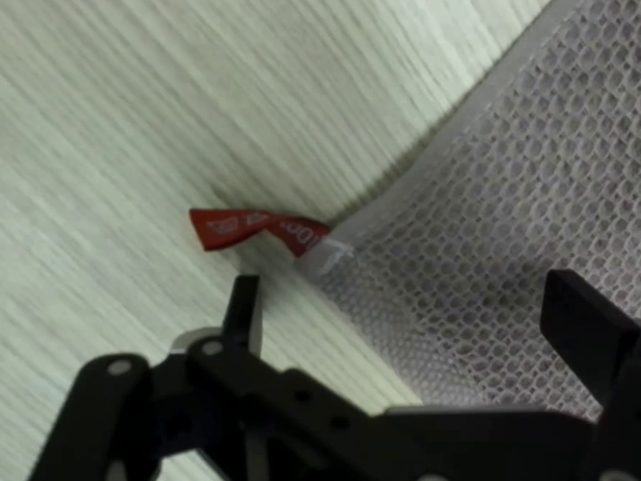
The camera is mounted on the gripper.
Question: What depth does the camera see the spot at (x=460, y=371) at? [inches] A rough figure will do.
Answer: 7 in

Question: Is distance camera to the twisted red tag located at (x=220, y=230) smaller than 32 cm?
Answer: yes

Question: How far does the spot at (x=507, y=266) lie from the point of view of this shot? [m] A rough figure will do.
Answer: 0.17 m

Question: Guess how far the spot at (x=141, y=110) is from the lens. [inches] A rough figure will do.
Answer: 6 in

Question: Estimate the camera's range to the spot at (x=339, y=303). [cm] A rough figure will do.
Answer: 17 cm

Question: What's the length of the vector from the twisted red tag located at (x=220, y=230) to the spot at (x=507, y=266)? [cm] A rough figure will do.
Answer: 9 cm

